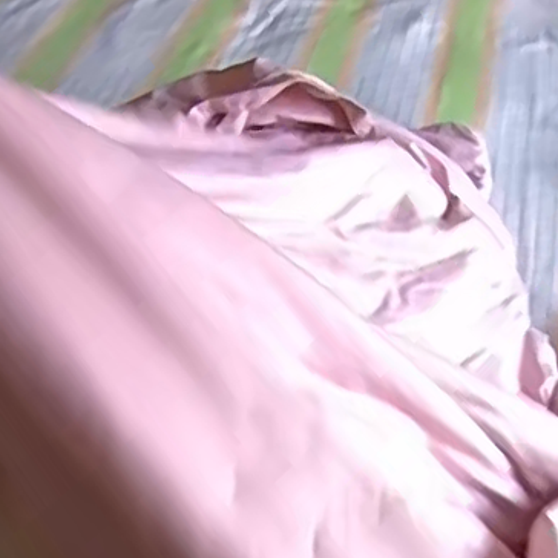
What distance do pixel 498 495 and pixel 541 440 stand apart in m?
0.048

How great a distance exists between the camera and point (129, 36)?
1.411m

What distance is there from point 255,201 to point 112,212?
0.229 meters

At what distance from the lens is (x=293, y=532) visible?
0.362m

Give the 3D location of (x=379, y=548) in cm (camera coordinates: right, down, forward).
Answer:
(4.0, 10.5, 37.7)

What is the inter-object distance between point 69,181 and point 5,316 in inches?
5.90

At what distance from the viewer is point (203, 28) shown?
1.434 metres

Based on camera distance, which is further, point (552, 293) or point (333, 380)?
point (552, 293)

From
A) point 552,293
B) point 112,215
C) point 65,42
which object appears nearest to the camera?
point 112,215

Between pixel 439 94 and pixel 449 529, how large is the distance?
0.819 meters

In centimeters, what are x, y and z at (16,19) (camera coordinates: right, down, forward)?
(-43.4, -42.8, 143.4)

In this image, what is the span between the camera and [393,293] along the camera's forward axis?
0.761 metres

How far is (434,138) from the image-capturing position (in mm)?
1163

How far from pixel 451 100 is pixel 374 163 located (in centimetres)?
50.2

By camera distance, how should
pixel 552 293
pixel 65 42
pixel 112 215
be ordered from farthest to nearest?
pixel 65 42 > pixel 552 293 > pixel 112 215

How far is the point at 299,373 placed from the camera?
54.9 centimetres

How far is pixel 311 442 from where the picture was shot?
382 millimetres

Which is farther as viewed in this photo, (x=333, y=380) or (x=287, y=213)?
(x=287, y=213)

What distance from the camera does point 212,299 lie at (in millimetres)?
534

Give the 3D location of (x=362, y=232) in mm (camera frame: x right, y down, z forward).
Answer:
(72, -41, 779)

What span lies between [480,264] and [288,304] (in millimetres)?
322

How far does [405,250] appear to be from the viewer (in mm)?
791

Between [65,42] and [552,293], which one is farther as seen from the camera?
[65,42]
